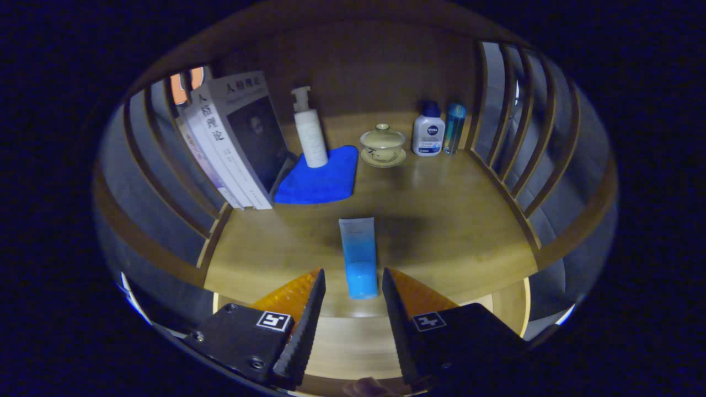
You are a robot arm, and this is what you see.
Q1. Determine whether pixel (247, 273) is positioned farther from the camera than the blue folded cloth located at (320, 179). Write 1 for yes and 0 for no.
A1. 0

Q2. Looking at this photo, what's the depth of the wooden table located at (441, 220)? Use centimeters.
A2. 22.5 cm

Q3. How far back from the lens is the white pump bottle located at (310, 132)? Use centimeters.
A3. 28.0 cm

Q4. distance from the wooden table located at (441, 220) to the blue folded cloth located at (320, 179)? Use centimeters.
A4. 19.9 cm

